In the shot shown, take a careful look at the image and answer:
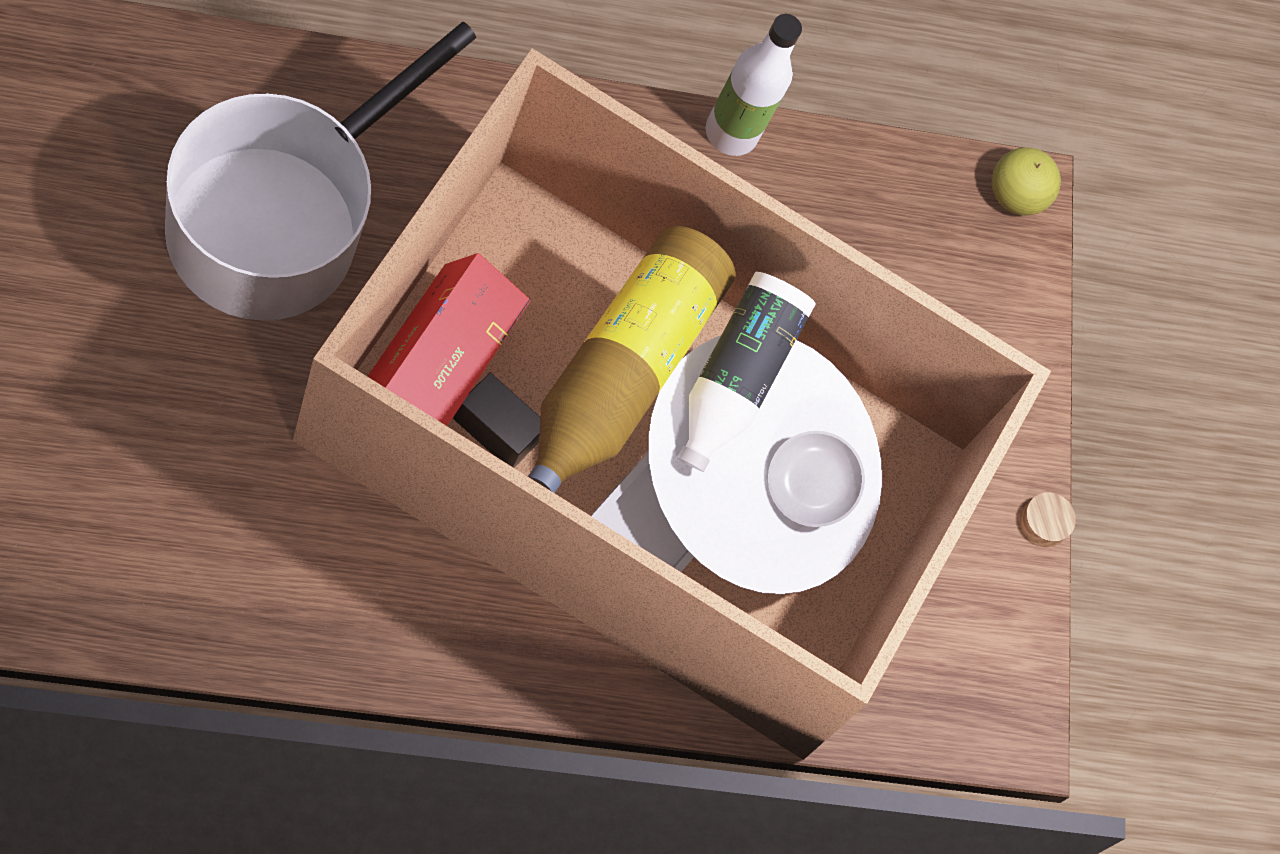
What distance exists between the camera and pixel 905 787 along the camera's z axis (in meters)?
3.382

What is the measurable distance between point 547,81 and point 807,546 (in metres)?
0.528

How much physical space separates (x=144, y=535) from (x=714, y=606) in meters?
0.570

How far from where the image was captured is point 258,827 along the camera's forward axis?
8.973ft

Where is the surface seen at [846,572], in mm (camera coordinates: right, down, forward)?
(212, 149, 2696)

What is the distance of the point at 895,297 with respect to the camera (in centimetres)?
259.1

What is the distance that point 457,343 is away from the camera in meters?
2.607

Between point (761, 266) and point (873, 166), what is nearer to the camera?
point (761, 266)

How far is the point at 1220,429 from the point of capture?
3.664 metres

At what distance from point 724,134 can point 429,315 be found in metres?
0.412

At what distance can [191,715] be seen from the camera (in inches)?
93.73

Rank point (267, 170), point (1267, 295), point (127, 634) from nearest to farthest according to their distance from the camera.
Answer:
point (127, 634) < point (267, 170) < point (1267, 295)

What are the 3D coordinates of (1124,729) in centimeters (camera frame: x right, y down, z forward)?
(64.0, 39.9, 347.4)

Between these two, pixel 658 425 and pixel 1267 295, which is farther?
pixel 1267 295

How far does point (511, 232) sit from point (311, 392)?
357mm

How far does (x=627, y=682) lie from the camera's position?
8.559 feet

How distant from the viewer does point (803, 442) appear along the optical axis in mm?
2632
